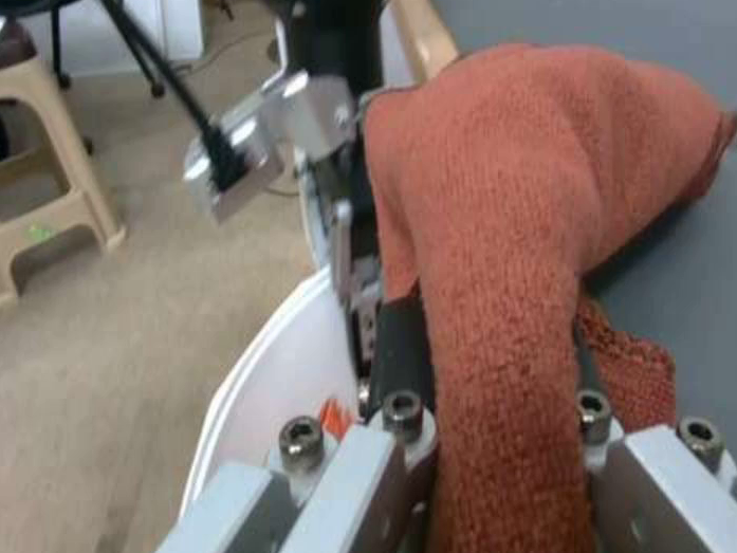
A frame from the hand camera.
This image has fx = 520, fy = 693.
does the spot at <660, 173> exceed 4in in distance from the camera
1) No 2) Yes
2)
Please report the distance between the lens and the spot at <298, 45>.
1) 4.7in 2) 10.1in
2)
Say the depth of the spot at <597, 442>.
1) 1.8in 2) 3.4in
2)
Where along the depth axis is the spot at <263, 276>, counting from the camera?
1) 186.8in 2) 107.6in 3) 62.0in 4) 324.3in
3)
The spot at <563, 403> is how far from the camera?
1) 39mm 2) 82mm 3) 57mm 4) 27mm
2)
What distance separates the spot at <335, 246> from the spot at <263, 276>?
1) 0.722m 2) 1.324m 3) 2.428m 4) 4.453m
2)
